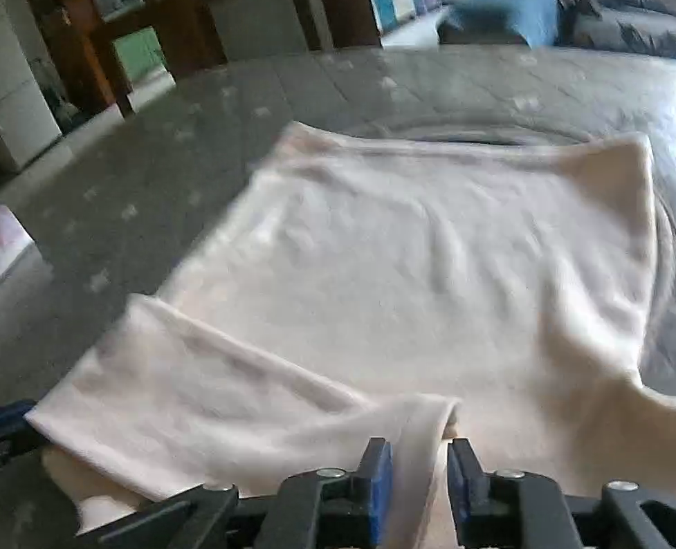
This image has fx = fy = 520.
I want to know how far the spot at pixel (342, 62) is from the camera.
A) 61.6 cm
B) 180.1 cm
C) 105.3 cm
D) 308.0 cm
A

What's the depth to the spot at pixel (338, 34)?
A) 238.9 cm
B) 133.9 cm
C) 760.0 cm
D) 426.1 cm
A

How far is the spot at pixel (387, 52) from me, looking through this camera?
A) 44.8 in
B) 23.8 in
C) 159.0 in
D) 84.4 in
B

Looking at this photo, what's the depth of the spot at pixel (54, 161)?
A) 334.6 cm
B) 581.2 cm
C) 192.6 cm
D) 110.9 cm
A

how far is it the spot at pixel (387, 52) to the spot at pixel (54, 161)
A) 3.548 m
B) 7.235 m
A

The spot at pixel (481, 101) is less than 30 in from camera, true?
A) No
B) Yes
B

